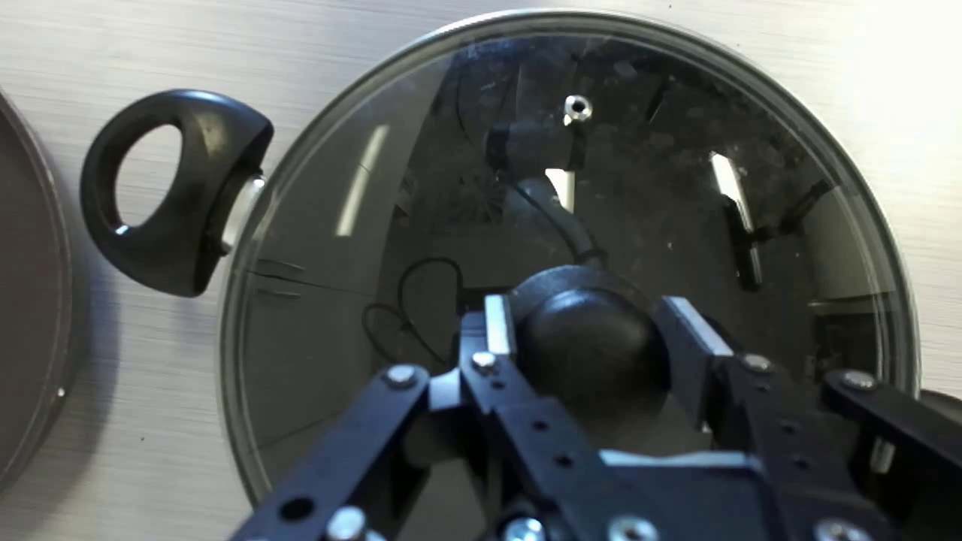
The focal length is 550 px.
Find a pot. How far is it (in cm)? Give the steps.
Location: (562, 137)
Opposite edges: (166, 291), (862, 178)
Apparent span = √((862 - 166)² + (291 - 178)²) = 705 px
Actual span ≈ 26.9 cm
Depth = focal length · actual span / apparent span = 550 · 26.9 / 705 = 21.0 cm
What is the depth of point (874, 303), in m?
0.200
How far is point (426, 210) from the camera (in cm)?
20.7
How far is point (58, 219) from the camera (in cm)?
27.5
